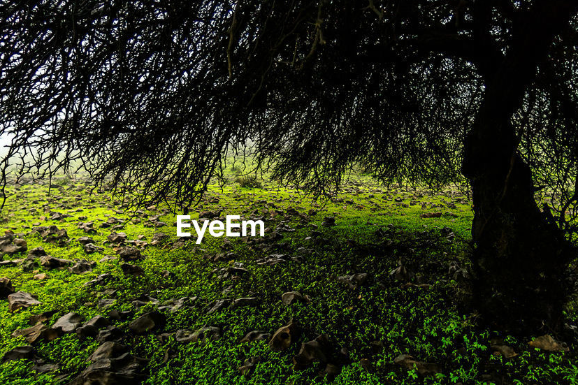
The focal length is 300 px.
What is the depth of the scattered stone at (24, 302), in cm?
308.2
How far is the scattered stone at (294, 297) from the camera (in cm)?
309.2
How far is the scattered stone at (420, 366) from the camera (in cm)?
206.2
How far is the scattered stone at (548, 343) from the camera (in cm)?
213.7
